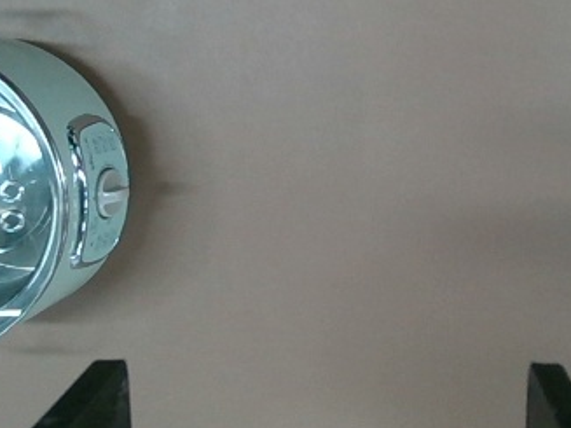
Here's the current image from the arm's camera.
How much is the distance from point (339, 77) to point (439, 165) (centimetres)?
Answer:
12.0
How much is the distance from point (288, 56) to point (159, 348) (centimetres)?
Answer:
30.3
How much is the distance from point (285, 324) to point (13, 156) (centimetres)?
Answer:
27.8
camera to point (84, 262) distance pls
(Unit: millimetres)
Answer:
572
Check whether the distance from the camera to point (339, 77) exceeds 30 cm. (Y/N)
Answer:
Y
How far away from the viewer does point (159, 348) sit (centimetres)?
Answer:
68.0
